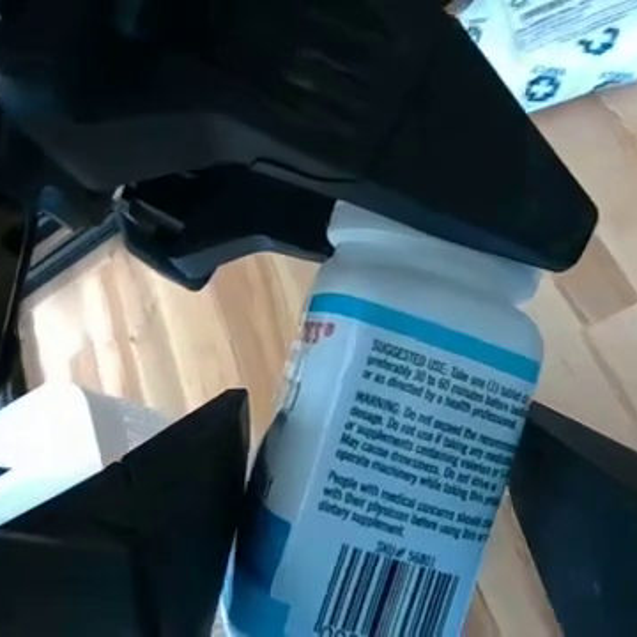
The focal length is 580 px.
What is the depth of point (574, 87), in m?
0.402
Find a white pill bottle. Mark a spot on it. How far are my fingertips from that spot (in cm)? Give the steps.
Where the fingertips would meet: pixel (384, 423), depth ~ 11.0 cm
White pill bottle: pixel (381, 469), depth ~ 8.0 cm
Forward = object depth - fingertip depth = 8.0 - 11.0 = -3.0 cm
Right of the fingertips ~ -0.3 cm
Down from the fingertips ~ 0.1 cm
Distance = sqrt(forward**2 + right**2 + down**2) = sqrt((-3.0)**2 + (-0.3)**2 + 0.1**2) = 3.0 cm
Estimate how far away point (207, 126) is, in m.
0.078
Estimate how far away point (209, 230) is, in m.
0.136
